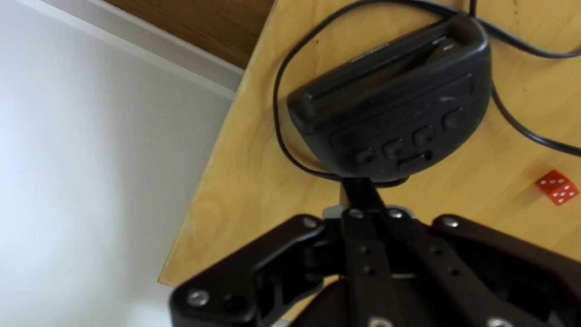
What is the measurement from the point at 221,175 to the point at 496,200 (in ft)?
0.632

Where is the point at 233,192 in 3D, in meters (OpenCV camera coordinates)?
(-0.041, 0.019, 0.229)

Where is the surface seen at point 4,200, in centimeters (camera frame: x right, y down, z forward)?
(-30.9, 3.9, 35.7)

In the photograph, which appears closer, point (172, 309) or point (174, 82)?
point (172, 309)

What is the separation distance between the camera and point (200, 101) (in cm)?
70.3

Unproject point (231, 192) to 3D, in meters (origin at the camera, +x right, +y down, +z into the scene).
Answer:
(-0.042, 0.019, 0.229)

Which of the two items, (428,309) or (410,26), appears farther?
(410,26)

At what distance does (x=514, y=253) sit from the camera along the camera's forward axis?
0.335 ft

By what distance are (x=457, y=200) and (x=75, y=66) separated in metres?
0.624

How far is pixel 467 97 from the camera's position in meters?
0.156

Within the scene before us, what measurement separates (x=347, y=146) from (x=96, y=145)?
414 mm

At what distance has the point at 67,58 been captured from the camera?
58.3 centimetres

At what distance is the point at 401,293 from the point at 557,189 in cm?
19.2

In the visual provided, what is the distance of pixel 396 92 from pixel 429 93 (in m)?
0.015

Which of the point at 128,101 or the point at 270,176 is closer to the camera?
the point at 270,176

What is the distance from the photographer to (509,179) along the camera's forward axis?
0.743 ft

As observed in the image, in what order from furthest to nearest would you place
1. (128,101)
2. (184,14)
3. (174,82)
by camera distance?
(184,14) > (174,82) > (128,101)

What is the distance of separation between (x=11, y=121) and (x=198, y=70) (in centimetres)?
45.0

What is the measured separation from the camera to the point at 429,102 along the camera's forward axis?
15.6 centimetres

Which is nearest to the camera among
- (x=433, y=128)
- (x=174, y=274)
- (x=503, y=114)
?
(x=433, y=128)

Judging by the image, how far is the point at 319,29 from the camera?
0.174 metres

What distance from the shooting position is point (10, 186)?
0.367 meters

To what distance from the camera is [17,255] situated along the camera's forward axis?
0.341m
